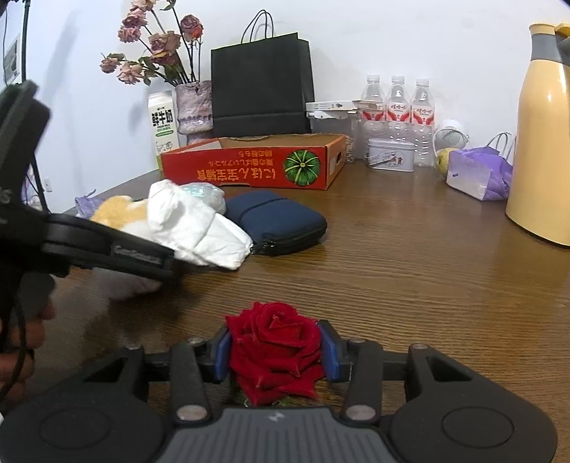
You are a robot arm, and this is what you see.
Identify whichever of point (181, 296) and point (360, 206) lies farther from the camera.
Point (360, 206).
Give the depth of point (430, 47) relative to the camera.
55 cm.
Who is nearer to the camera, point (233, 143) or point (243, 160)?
Point (243, 160).
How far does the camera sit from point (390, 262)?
25 cm.
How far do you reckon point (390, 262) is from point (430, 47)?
64 cm.
